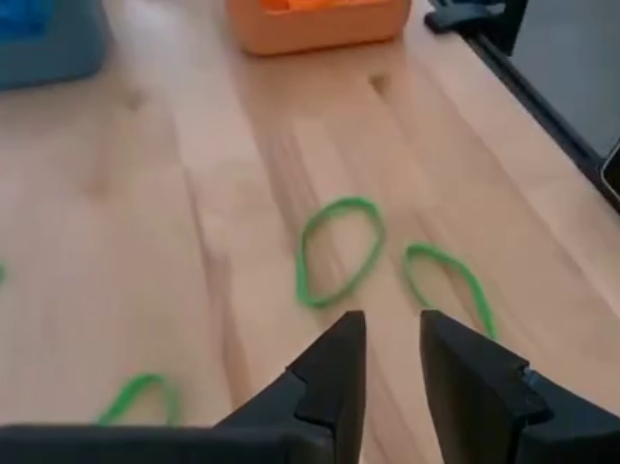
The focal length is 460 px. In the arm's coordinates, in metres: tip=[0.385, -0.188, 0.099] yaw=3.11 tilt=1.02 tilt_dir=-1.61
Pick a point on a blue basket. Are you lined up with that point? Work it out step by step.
Blue basket: at (60, 55)
Going straight down, the gripper lands at: (376, 458)
Gap right in the picture ≈ -0.216 m
Gap up in the picture ≈ 0.257 m
Picture right, in the arm's axes = (cos(yaw), sin(yaw)) = (cos(3.11), sin(3.11)) = (-1.000, 0.032)
Picture up, in the arm's axes = (-sin(yaw), cos(yaw)) = (-0.032, -1.000)
Move = gap right × picture right + gap up × picture up = -0.216 × (-1.000, 0.032) + 0.257 × (-0.032, -1.000) = (0.208, -0.264) m
New position = tip + move = (0.385, -0.188) + (0.208, -0.264) = (0.593, -0.452) m
Length of the move = √(0.208² + (-0.264)²) = 0.336 m
Lined up (within 0.02 m)? 0.336 ≥ 0.02, so no
